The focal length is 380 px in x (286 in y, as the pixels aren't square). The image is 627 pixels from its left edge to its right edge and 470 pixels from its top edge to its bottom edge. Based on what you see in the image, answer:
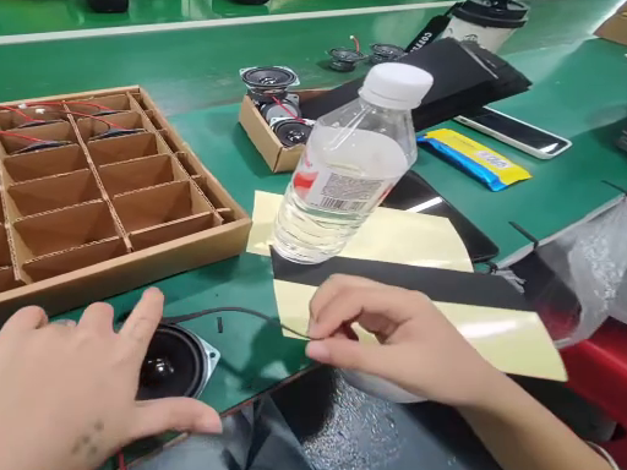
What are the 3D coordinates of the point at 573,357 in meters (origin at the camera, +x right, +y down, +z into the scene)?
(0.366, 0.221, 0.748)

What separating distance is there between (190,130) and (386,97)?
321 millimetres

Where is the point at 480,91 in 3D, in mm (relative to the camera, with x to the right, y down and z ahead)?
(161, -184, 384)

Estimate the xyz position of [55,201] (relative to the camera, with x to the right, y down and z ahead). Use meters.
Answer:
(-0.225, -0.034, 0.298)

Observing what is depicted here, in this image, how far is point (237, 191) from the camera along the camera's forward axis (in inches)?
16.54

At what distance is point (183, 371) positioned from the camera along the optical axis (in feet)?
0.847

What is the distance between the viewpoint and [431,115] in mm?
404

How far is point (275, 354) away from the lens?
30.7 cm

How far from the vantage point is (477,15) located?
1.630 ft

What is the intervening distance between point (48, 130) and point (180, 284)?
0.783ft

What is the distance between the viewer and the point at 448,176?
1.719 feet

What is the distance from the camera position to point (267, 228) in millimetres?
378

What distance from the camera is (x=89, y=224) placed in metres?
0.293

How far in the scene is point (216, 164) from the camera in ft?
1.396
